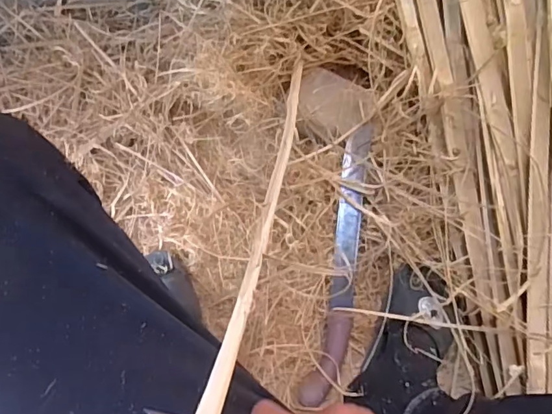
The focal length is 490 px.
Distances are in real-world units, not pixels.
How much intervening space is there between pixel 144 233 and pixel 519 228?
1.777 feet

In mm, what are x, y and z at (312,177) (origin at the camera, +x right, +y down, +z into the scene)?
(54, -45, 743)

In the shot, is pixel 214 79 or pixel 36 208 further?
pixel 214 79

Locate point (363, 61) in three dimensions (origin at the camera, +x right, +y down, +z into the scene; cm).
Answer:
(14.6, -24.4, 83.0)

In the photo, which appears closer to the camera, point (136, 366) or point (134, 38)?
point (136, 366)

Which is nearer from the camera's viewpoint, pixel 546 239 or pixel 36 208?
pixel 36 208

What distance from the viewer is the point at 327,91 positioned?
2.614ft

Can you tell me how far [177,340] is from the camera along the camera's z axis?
334 millimetres

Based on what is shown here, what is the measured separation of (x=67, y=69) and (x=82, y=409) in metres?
0.675

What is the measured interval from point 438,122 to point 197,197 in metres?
0.388

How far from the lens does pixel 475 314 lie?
2.290 ft

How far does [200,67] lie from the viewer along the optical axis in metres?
0.750

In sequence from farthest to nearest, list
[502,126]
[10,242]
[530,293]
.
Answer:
[502,126]
[530,293]
[10,242]

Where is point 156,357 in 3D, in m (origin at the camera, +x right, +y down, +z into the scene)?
(-0.081, 0.102, 0.326)

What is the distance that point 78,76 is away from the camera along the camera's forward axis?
32.17 inches

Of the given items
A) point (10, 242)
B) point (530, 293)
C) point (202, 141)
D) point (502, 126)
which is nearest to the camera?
point (10, 242)

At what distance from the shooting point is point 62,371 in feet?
0.990

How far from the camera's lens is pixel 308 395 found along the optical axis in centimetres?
67.5

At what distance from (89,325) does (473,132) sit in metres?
0.628

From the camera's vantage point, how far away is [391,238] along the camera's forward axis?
726mm

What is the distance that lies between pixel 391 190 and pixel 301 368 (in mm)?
291

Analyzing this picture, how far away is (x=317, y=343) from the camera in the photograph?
0.695 meters

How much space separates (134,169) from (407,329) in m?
0.471
